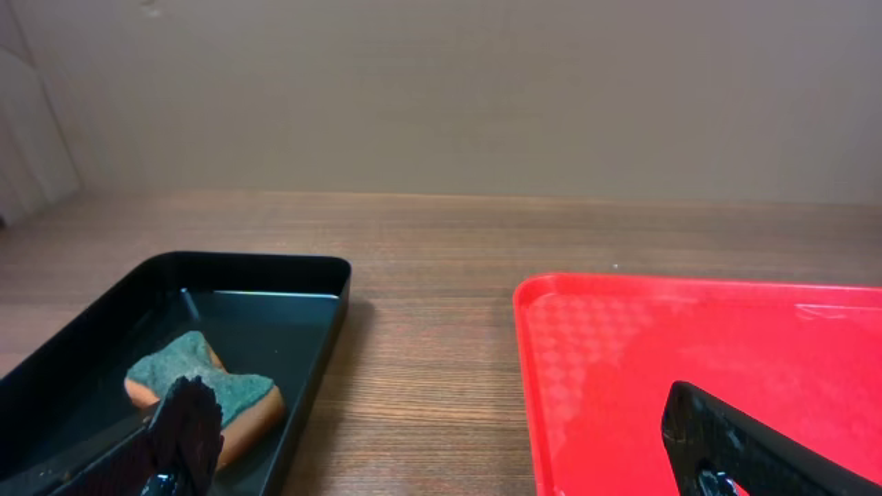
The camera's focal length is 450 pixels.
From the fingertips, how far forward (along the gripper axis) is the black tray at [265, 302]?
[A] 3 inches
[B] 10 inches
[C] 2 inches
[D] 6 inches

[B]

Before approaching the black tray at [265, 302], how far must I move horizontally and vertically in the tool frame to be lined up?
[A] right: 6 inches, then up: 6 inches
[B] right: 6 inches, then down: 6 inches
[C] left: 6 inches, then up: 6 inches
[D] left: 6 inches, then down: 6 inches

[D]

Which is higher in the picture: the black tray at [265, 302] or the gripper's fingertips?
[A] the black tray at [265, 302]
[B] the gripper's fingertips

[A]

